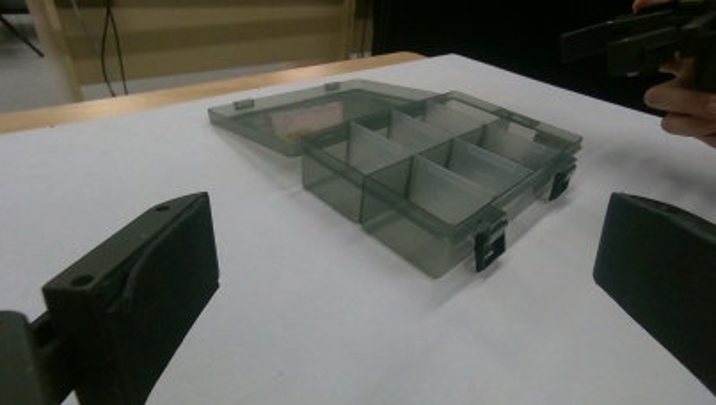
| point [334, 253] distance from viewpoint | 235mm |
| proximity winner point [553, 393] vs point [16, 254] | point [553, 393] |
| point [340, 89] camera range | 455mm |
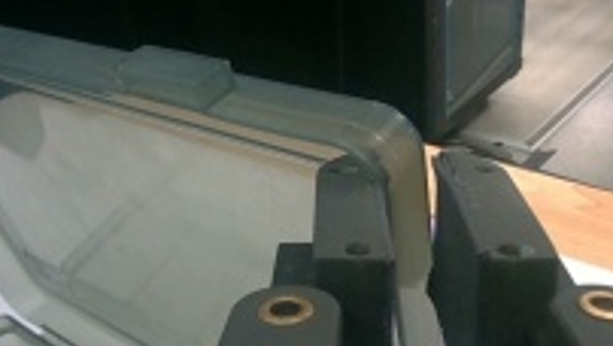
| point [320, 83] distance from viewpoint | 1462mm |
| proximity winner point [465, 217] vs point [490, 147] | point [465, 217] |
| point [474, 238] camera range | 76mm |
